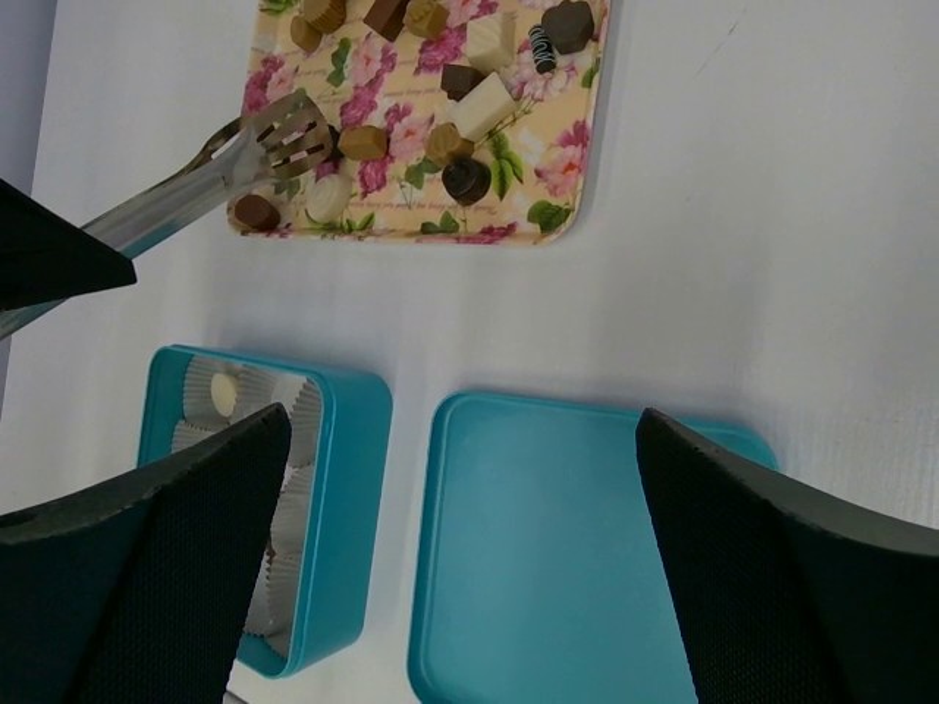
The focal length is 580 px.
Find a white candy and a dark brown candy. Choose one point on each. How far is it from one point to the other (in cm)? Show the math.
White candy: at (490, 35), depth ≈ 33.0 cm
Dark brown candy: at (467, 179), depth ≈ 33.3 cm
Gap in the image plane ≈ 8.4 cm
Depth gap = 33.3 - 33.0 = 0.3 cm
Distance = √(gap in the image plane² + depth gap²) = √(8.4² + 0.3²) = 8.4 cm
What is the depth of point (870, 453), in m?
0.24
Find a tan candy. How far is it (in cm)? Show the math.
Position in the image: (445, 143)
Edges: (434, 162), (459, 135)
Span in pixels = √((459 - 434)² + (162 - 135)²) = 37 px
Actual span ≈ 2.1 cm
Distance = focal length · actual span / span in pixels = 580 · 2.1 / 37 = 32.9 cm
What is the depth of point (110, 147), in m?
0.59
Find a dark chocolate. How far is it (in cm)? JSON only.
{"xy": [458, 79], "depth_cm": 33.7}
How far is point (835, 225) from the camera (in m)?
0.25
